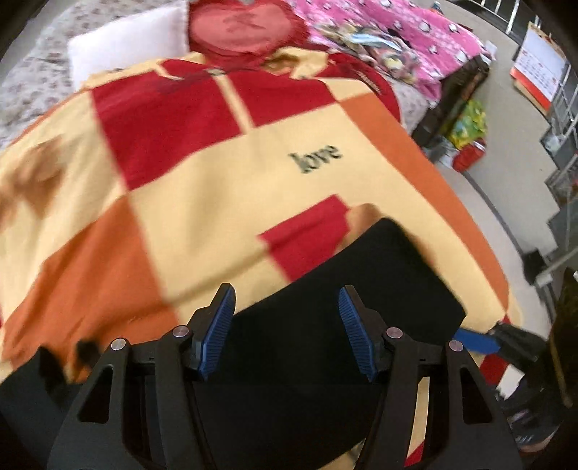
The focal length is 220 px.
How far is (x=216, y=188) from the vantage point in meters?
0.180

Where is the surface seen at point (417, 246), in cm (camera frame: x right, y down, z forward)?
(12.8, 0.9, 19.1)

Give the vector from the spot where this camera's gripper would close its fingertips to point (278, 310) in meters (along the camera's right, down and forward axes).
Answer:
(-0.005, 0.012, 0.004)

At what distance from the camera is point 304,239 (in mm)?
178

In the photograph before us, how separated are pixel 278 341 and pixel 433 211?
211 mm

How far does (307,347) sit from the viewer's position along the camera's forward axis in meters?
0.123

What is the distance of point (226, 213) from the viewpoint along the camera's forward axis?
17.6 centimetres

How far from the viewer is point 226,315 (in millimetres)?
99

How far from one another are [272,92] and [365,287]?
21.5 cm

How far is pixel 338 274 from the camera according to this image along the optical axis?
147 mm

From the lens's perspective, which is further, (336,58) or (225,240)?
(336,58)

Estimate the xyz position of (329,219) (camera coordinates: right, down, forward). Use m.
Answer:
(0.038, -0.014, 0.191)

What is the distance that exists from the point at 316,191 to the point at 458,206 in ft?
0.640

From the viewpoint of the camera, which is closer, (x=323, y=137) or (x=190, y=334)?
(x=190, y=334)

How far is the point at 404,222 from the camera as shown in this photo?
0.202 meters

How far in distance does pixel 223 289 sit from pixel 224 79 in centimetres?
20.4

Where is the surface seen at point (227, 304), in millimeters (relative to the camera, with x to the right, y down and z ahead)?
(-28, 33, 102)

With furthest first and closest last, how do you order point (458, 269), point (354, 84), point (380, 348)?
point (354, 84) > point (458, 269) > point (380, 348)

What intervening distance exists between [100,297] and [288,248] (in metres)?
0.157

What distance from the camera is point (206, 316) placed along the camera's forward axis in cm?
8.6

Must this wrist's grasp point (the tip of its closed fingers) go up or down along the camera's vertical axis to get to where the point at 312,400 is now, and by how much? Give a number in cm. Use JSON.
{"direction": "down", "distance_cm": 6.3}

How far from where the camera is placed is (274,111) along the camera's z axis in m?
0.211

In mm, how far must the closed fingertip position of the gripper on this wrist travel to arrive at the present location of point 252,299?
30

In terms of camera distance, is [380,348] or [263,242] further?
[263,242]

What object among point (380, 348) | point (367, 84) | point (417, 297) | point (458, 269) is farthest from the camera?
point (367, 84)

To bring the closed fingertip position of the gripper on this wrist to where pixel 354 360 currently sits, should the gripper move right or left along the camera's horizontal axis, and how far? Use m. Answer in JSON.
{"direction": "right", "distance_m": 0.043}

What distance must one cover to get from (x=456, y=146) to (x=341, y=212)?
1.537m
